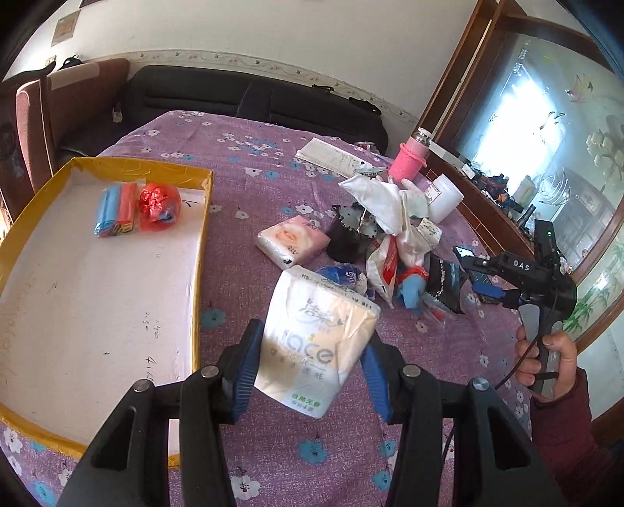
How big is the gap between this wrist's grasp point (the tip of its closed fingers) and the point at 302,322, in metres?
0.03

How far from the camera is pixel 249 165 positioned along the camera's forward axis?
404 millimetres

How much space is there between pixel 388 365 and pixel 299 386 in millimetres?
44

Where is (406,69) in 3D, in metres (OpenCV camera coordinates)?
(0.744, -1.494, 1.291)

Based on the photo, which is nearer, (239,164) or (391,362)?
(391,362)

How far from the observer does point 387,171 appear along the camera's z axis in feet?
2.22

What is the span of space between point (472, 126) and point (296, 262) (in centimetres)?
175.3

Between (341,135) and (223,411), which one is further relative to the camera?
(341,135)

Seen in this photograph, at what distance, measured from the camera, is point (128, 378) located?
0.403 ft

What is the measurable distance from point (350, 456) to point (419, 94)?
2187 millimetres

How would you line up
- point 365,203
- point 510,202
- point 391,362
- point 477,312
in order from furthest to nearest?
point 510,202 → point 477,312 → point 365,203 → point 391,362

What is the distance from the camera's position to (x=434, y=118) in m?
1.36

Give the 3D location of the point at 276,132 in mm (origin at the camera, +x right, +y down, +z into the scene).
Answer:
(-95, -364, 596)

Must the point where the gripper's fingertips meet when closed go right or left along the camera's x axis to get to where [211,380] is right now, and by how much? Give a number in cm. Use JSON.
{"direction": "left", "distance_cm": 3.3}

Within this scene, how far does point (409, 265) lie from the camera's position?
0.31 meters

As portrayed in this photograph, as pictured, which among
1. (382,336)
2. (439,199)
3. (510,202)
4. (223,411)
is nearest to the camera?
(223,411)

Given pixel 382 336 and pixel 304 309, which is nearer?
pixel 304 309

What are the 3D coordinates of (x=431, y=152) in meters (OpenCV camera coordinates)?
(0.800, -0.726, 1.321)

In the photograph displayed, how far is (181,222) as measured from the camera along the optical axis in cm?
24.9

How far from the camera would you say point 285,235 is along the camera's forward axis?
264 mm

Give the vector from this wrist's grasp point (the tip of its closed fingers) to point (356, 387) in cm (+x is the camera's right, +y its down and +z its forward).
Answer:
(4.1, 7.7, 6.1)

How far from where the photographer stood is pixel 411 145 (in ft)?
1.91

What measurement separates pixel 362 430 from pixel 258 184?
34.8 cm

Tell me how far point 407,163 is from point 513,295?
477 mm

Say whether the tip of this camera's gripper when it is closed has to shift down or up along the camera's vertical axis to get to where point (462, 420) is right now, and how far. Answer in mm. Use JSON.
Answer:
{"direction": "down", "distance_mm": 18}

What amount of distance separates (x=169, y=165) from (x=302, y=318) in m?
0.28

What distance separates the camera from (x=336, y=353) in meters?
0.10
